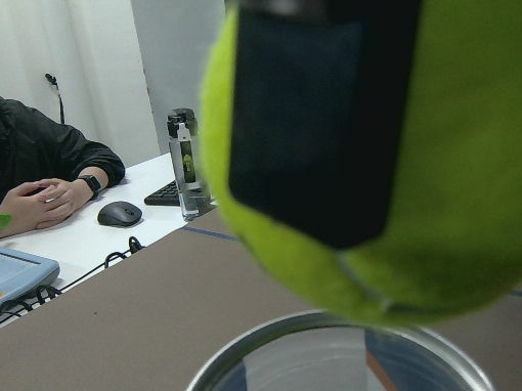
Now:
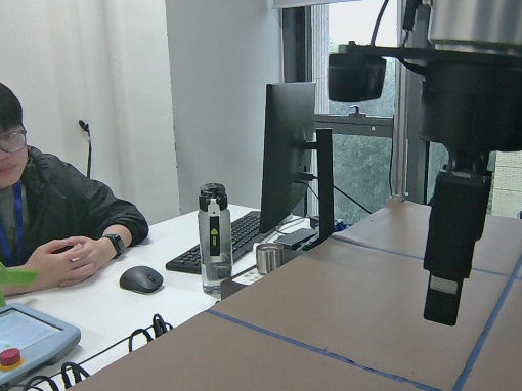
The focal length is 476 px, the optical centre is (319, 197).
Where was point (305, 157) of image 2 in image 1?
hidden
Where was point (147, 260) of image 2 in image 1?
[125, 197]
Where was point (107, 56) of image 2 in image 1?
[66, 1]
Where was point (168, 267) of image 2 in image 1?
[147, 202]
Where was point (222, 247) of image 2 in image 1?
[197, 173]
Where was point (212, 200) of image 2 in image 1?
[181, 124]
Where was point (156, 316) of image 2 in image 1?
[131, 239]
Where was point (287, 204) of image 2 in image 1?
hidden
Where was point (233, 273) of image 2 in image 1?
[211, 199]
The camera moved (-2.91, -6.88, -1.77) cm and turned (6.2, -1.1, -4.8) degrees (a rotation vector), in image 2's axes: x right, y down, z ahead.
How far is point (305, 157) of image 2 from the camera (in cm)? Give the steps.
Same point in image 1: hidden, so can't triangulate
Depth by eye ≈ 127.0 cm
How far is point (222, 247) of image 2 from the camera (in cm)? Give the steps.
Same point in image 1: (197, 173)
Lens distortion: small
With the camera's turn undone = (197, 173) rotated by (-6.2, 1.1, 4.8) degrees = (207, 215)
Parallax in y = 215 - 247 = -32 px
Pixels from centre = 215 - 197 = 18 px
Depth = (focal length · move down - pixels from centre · move ahead) / parallax = (476 · (-6.88) - 18 · (-1.77)) / (-32) = (-3274.88 - (-31.86)) / (-32) = -3243.02 / (-32) = 101.3 cm
